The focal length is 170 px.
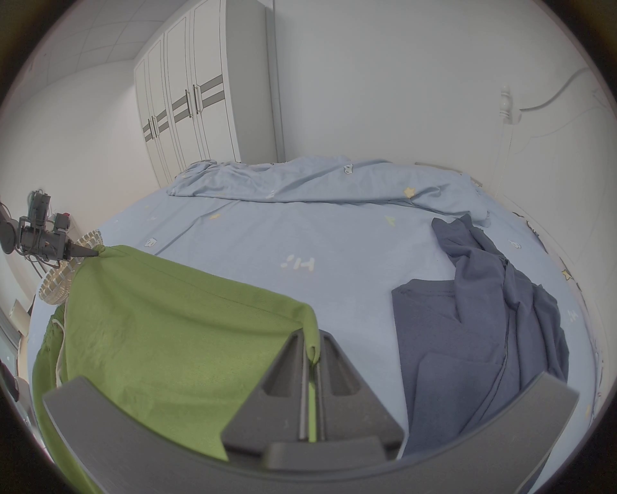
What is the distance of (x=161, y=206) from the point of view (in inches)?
22.06

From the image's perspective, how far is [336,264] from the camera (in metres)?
0.246

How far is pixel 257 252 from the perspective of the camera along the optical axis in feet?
0.911

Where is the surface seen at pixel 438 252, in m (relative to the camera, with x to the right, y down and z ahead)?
(0.233, 0.010, 0.253)

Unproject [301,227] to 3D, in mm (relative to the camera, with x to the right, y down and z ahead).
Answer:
(-15, -38, 334)

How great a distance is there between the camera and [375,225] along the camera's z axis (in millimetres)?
330

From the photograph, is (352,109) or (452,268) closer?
(452,268)

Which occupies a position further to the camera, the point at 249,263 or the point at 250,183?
the point at 250,183

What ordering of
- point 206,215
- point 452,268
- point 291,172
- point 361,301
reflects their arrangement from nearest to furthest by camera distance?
point 361,301, point 452,268, point 206,215, point 291,172

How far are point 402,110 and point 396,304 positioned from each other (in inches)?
53.85

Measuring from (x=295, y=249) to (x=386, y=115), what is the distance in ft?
4.261

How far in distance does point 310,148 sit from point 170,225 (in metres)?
1.269

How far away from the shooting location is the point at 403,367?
125mm

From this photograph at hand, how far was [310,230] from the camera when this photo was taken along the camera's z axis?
1.064 feet

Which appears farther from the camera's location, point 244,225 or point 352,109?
point 352,109

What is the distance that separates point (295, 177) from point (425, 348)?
1.600 ft

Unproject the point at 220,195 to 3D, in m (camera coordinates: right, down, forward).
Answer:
(-0.309, -0.180, 0.534)

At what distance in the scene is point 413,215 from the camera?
1.174 feet

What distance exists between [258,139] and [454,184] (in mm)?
1301

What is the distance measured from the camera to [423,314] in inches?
6.36

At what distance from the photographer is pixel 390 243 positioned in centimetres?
28.0

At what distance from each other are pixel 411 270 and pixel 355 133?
4.192ft

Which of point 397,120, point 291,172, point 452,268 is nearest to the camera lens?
point 452,268
